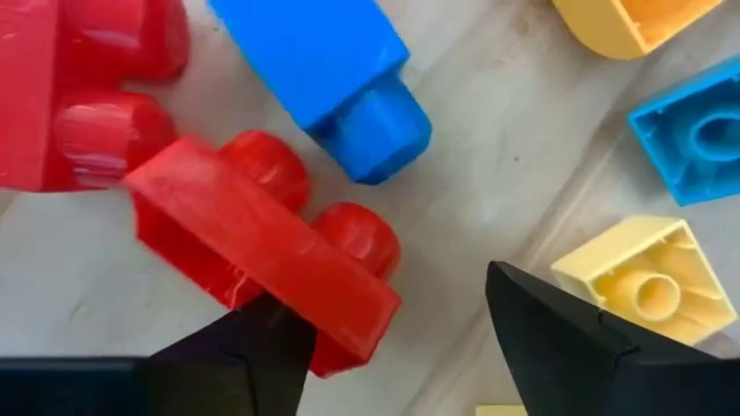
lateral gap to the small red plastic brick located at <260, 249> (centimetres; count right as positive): -3.3
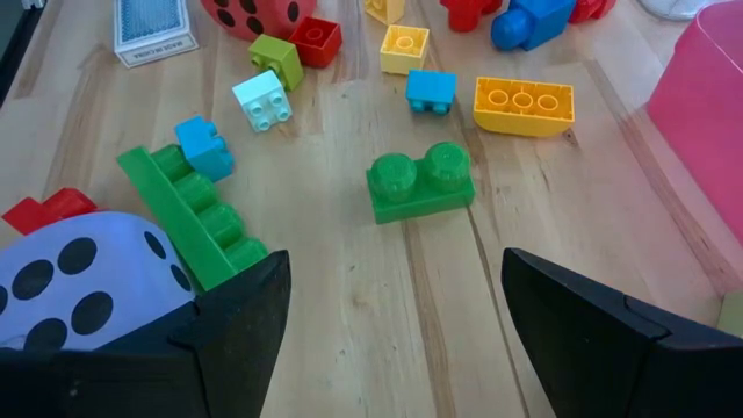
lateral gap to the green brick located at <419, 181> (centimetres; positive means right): 1.8
